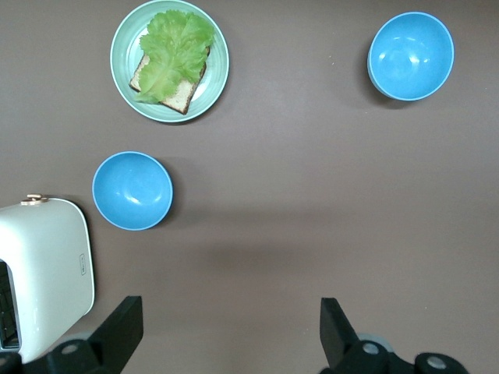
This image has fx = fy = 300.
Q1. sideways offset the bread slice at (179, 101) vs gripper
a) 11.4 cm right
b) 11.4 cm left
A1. b)

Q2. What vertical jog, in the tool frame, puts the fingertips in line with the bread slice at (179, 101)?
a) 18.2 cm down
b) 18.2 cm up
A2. b)

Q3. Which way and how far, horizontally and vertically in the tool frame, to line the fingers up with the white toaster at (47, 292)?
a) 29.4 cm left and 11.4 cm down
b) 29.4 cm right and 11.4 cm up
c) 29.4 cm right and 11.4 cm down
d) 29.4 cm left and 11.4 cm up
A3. a)

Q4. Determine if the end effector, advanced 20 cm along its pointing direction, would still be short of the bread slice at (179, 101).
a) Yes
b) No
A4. a)

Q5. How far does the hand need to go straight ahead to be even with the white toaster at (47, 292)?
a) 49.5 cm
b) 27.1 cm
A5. b)

